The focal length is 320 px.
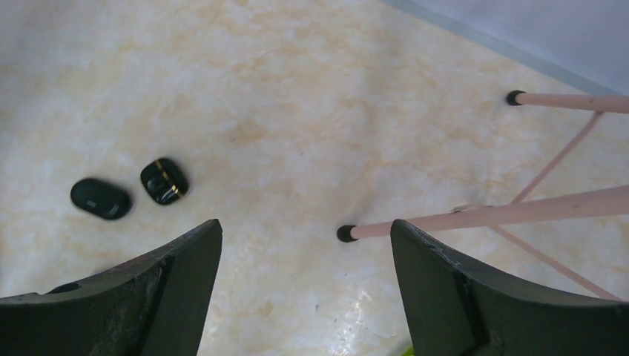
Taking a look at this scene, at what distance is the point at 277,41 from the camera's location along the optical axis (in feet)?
1.387

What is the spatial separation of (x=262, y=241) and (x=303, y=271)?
0.196ft

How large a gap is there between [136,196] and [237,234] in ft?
0.425

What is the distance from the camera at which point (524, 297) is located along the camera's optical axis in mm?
61

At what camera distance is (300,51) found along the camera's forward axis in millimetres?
421

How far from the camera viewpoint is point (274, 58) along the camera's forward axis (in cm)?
41.8

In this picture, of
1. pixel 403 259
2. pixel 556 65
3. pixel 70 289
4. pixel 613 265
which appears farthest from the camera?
pixel 556 65

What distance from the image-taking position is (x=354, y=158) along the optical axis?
0.399 m

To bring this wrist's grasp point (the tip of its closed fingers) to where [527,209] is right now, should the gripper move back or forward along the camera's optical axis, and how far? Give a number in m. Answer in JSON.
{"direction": "forward", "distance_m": 0.052}

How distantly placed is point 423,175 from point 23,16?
0.552 meters

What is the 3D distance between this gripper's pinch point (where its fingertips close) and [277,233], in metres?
0.236

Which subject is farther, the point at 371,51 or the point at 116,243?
the point at 371,51

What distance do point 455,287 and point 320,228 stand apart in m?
0.301

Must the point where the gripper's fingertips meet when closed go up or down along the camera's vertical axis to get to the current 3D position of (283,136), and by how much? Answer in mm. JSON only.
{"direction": "up", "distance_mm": 75}

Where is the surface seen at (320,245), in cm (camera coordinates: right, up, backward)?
(0.7, -7.7, -37.7)

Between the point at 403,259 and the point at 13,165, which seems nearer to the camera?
the point at 403,259

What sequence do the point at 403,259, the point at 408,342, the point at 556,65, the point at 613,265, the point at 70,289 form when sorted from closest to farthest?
the point at 70,289, the point at 403,259, the point at 408,342, the point at 613,265, the point at 556,65

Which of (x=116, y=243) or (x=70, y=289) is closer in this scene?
(x=70, y=289)

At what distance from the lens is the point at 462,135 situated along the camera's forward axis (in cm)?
41.1

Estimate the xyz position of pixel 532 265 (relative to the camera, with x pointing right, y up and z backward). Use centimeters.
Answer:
(26.4, -10.3, -38.5)

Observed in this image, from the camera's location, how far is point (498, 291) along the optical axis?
0.067 meters

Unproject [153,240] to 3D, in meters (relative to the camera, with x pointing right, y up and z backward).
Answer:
(-0.186, -0.070, -0.369)

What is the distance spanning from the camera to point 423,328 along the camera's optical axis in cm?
10.7

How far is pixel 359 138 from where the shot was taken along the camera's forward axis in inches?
15.89

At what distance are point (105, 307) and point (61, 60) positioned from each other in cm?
47.6

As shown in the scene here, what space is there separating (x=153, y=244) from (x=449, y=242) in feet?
1.143

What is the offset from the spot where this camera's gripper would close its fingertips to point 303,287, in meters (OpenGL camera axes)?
(-0.010, -0.103, -0.219)
